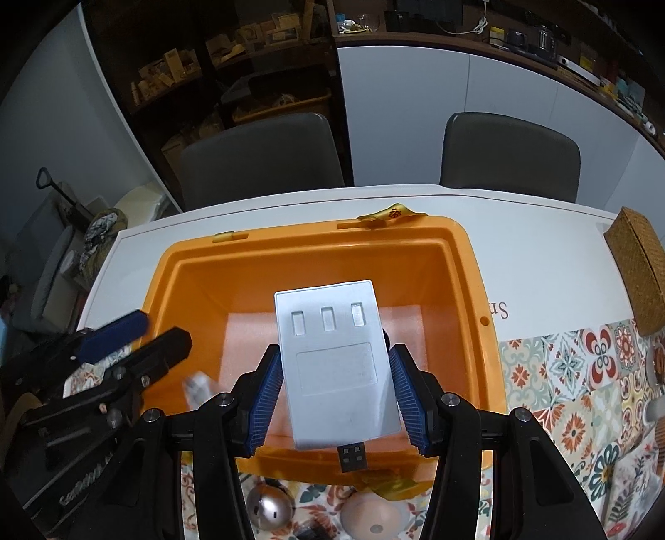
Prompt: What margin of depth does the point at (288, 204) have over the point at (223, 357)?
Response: 14.8 cm

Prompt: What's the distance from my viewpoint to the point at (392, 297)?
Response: 28.6 cm

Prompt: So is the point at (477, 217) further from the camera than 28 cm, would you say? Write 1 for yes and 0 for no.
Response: 1

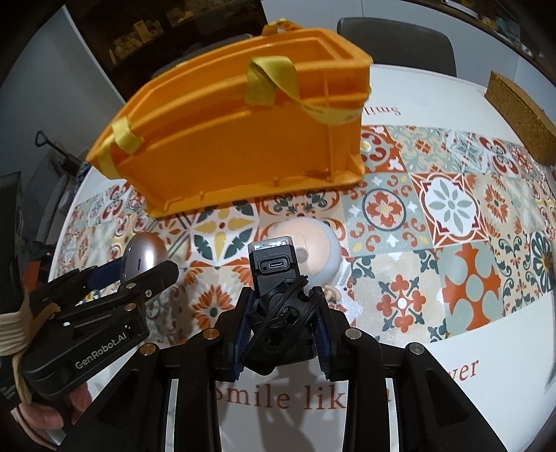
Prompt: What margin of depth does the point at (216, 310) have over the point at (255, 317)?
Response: 11.0 cm

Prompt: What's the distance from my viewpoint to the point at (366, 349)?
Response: 6.5 cm

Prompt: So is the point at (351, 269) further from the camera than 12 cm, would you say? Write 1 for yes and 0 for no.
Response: 1

